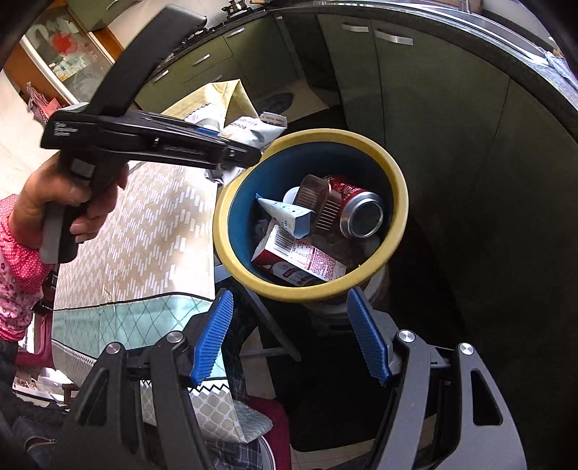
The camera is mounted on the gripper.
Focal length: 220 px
camera-to-white tube located at (285, 213) distance = 24.5 cm
the red drink can located at (358, 206) → the white tube located at (285, 213) length = 8.1 cm
camera proximity the point at (378, 391) vs the red drink can located at (358, 206) = The red drink can located at (358, 206)
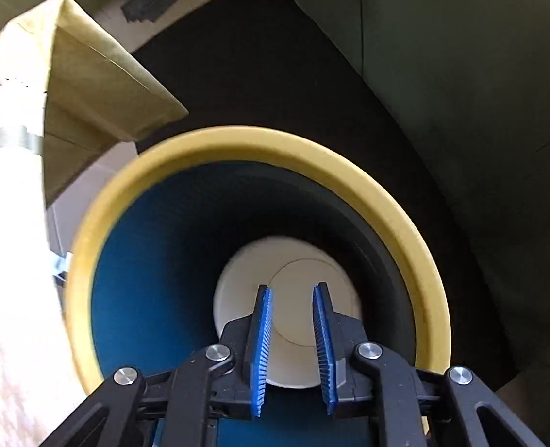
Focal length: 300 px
camera-to-point at (510, 65) distance = 21.6 cm
the point at (510, 65) → the yellow-rimmed trash bin located at (412, 243) length = 28.7 cm
camera proximity the yellow-rimmed trash bin located at (412, 243) vs the point at (453, 406) = The point at (453, 406)
